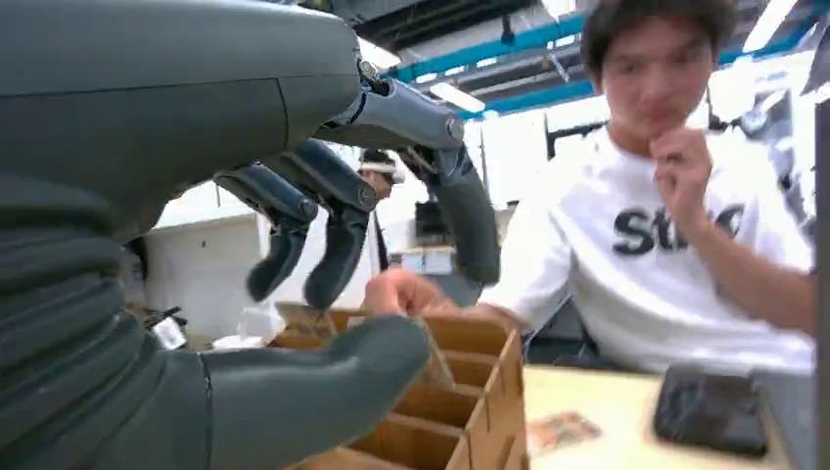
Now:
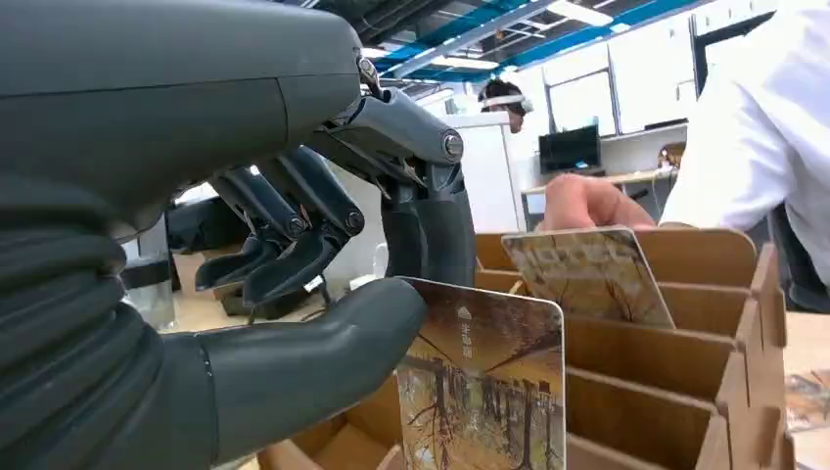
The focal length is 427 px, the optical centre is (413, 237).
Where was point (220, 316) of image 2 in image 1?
hidden
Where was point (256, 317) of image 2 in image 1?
hidden
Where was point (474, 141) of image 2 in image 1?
hidden
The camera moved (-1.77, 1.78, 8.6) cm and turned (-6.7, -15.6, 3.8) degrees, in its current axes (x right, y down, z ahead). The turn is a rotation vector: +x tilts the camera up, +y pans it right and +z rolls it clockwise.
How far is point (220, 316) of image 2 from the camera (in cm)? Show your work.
Same point in image 1: hidden, so can't triangulate
Estimated depth: about 67.1 cm
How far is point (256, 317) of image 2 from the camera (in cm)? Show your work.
Same point in image 1: hidden, so can't triangulate
Estimated depth: about 62.8 cm
